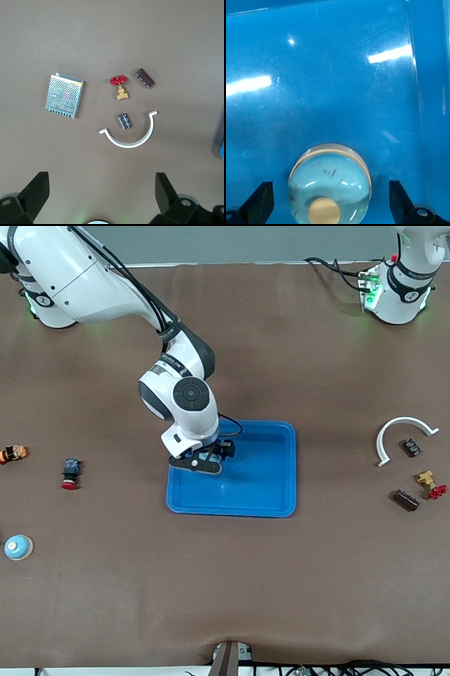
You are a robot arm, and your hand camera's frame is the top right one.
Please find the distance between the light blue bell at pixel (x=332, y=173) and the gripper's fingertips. About 4.0 cm
